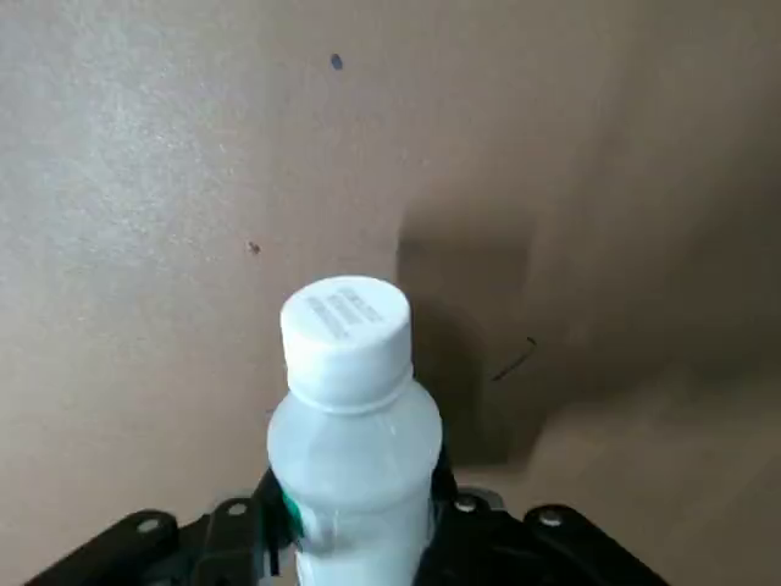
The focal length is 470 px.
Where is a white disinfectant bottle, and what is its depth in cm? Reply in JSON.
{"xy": [356, 427], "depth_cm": 10.2}
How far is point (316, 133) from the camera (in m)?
0.117
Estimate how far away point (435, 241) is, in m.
0.128
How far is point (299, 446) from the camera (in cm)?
10.6
